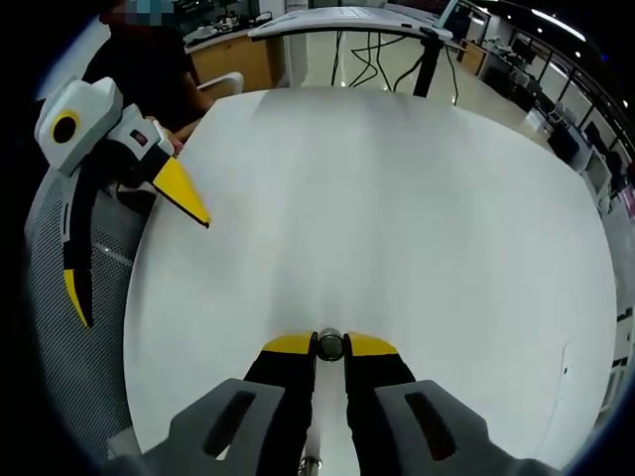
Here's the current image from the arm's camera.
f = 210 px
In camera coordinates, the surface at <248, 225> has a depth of 18 centimeters.
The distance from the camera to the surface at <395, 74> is 186 centimeters.
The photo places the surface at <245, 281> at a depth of 16 centimeters.
